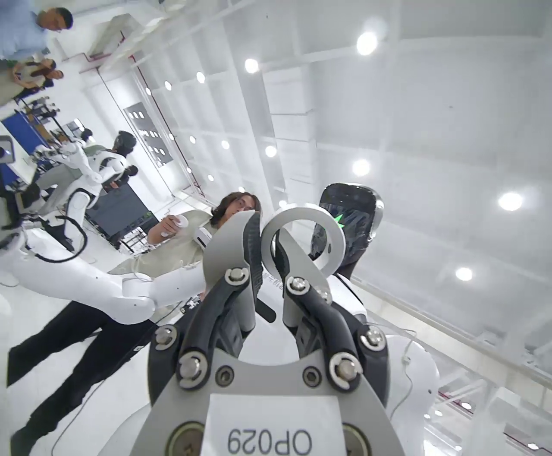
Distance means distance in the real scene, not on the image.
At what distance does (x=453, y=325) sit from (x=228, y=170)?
556.8cm

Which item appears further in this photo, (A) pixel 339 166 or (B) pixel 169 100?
(B) pixel 169 100

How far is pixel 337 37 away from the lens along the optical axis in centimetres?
209.5

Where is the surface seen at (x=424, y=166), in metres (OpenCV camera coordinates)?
(1.761, -0.736, 2.243)

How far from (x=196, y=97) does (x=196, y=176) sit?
2.527 meters

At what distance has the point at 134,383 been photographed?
79.27 inches

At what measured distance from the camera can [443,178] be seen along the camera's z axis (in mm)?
2177

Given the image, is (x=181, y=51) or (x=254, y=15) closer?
(x=254, y=15)

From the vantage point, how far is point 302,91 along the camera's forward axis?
2.774 metres

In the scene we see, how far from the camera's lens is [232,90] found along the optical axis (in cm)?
359.1

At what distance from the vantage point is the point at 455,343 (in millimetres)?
3094

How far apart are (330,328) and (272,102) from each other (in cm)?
378.0

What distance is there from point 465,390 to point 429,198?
3450 millimetres

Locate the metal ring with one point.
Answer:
(302, 214)

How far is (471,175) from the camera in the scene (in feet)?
6.426

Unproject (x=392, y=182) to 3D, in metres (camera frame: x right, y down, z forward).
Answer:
(1.606, -0.645, 2.620)

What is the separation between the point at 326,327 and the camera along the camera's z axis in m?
0.072

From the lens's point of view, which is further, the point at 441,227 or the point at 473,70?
the point at 441,227
